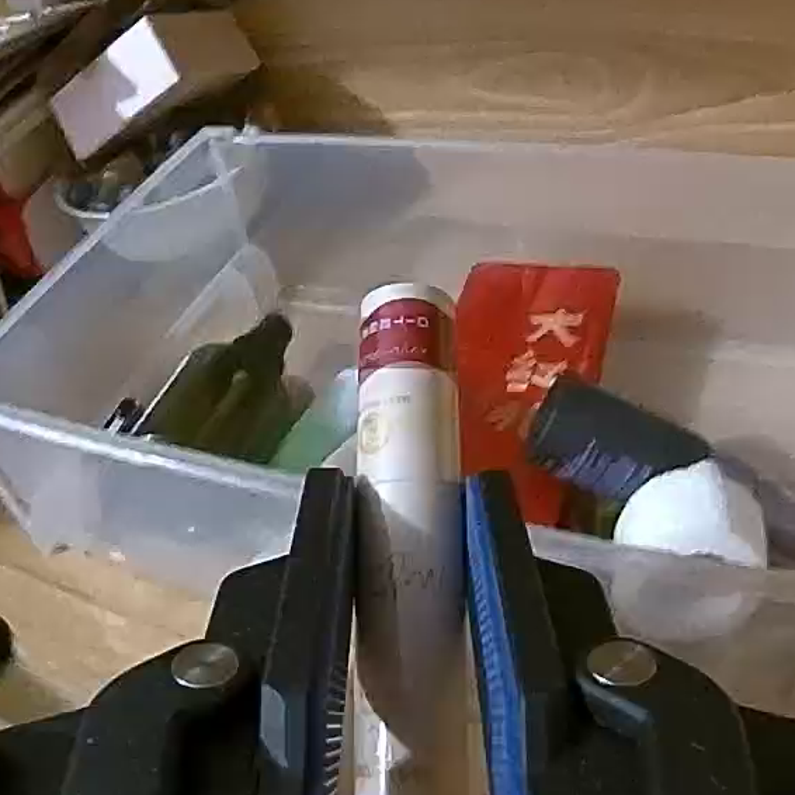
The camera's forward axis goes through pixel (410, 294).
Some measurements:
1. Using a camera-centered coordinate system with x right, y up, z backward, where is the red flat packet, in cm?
(4.6, -2.1, -26.9)
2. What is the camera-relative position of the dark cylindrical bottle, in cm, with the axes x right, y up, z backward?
(5.4, -3.9, -21.0)
